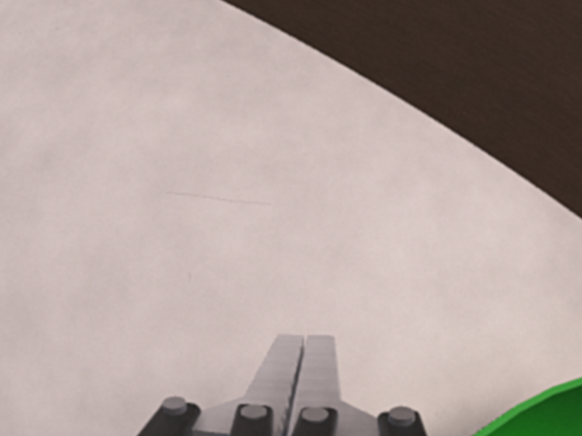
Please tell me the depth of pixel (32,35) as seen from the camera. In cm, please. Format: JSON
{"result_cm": 32.1}

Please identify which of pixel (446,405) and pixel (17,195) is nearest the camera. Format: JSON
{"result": "pixel (446,405)"}

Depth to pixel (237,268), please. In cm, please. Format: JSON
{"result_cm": 21.7}

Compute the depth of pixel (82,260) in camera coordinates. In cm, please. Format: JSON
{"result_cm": 22.5}

